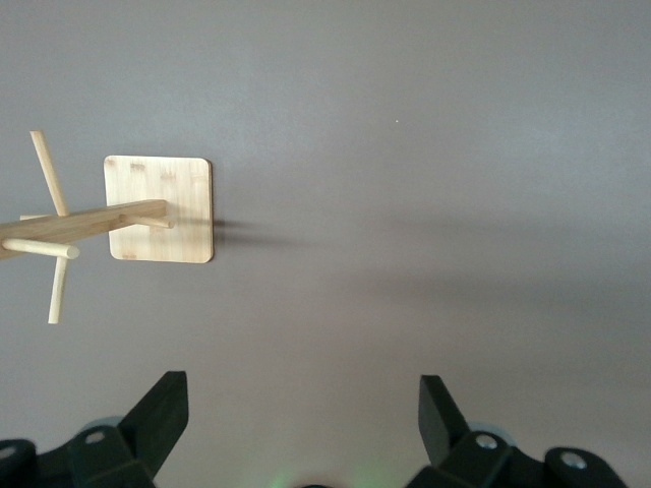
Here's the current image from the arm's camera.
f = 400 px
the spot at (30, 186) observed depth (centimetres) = 60.6
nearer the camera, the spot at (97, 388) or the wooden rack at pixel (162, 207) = wooden rack at pixel (162, 207)
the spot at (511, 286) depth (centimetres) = 61.7
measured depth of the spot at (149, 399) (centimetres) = 12.7
